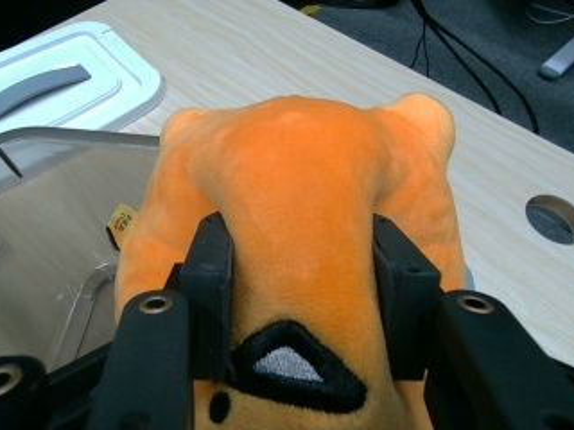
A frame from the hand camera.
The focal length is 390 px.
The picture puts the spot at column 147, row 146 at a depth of 20.4 centimeters.
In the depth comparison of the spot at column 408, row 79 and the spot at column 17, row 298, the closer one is the spot at column 17, row 298.
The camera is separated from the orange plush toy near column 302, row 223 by 8.0 centimeters.
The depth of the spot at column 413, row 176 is 11.7 centimeters.
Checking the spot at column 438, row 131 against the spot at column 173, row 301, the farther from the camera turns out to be the spot at column 438, row 131.
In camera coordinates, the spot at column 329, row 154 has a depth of 8.8 centimeters.
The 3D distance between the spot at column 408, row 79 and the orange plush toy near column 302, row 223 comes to 40.1 centimeters.
